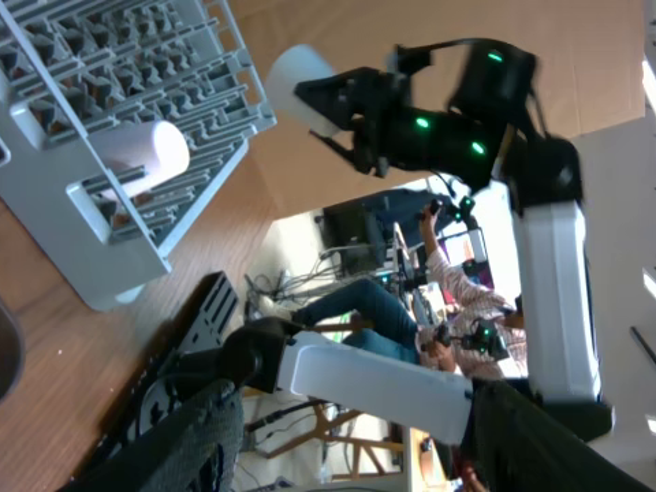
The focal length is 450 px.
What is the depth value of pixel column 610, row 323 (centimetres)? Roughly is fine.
About 387 centimetres from the camera.
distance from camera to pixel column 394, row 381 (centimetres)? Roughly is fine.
44 centimetres or so.
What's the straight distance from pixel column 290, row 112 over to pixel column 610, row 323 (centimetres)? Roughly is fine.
It's about 437 centimetres.
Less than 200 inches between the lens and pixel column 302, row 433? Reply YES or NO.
YES.
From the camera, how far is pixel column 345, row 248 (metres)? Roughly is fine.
About 3.40 metres.
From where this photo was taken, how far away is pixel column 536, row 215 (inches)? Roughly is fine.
15 inches or so.
